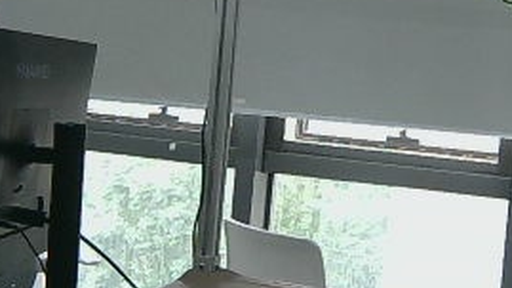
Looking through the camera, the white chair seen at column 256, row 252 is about 84 inches away.
